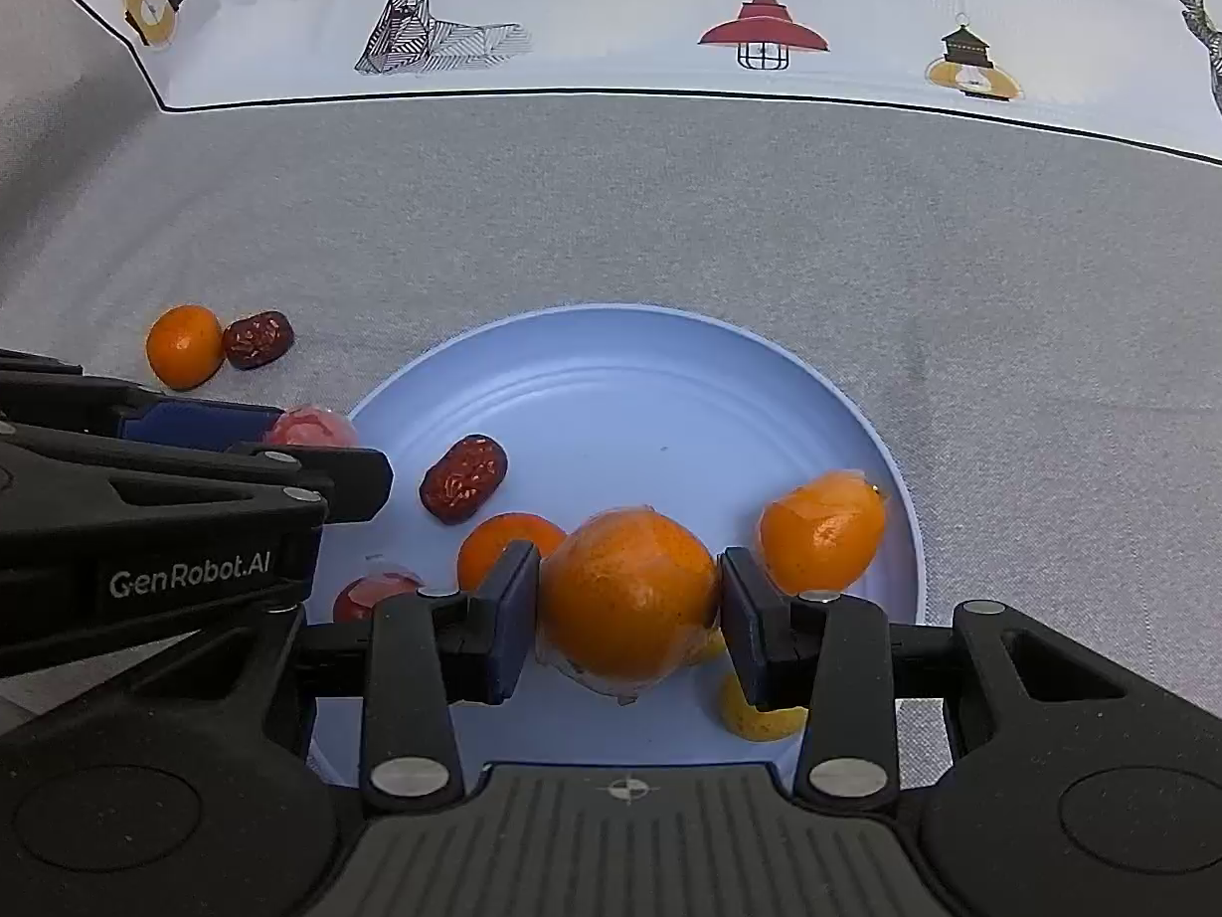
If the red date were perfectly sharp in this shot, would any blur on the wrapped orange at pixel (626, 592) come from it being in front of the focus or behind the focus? In front of the focus.
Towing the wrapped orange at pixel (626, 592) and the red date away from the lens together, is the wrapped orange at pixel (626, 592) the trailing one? Yes.
